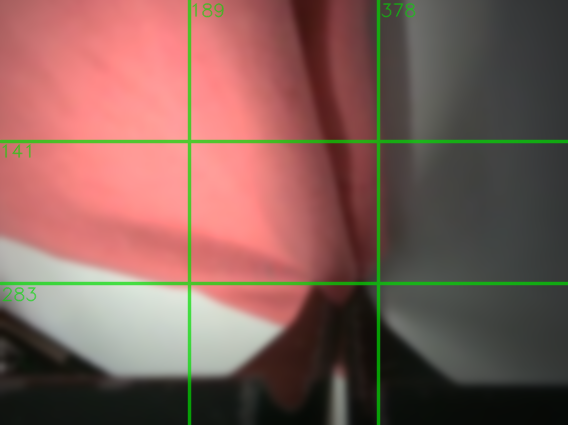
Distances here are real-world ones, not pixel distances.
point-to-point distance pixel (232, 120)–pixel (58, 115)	4 inches.
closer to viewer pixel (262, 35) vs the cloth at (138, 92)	Pixel (262, 35).
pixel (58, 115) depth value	8 inches.
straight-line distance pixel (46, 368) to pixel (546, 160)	21 inches.
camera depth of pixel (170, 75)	6 inches.
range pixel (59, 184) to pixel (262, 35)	6 inches.
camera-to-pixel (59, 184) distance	9 inches.
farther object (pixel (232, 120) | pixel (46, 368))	Pixel (46, 368).
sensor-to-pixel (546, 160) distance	4 inches.
